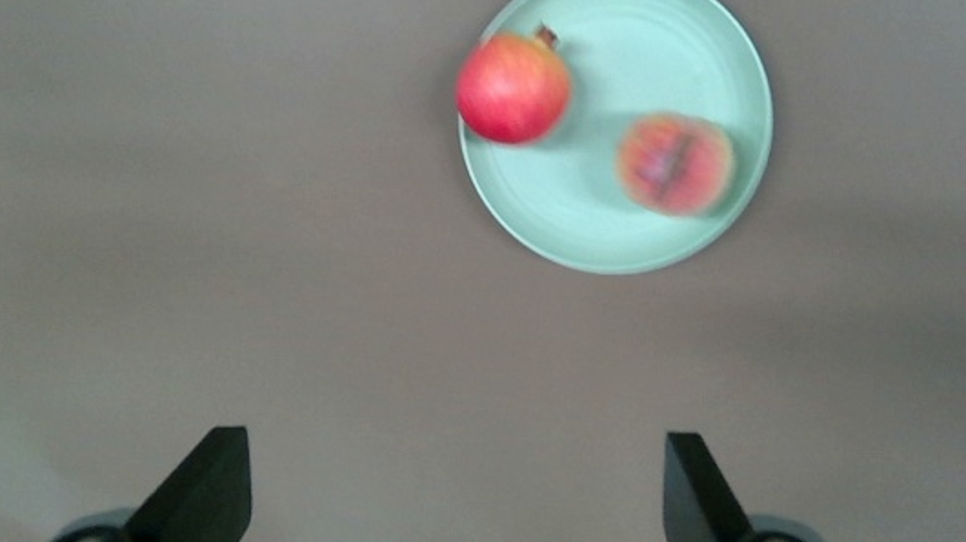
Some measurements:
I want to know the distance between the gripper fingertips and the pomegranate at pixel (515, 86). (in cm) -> 34.1 centimetres
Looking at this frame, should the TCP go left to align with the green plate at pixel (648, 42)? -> no
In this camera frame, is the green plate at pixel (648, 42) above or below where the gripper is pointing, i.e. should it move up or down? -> up
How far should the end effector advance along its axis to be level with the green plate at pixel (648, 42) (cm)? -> 37.0 centimetres
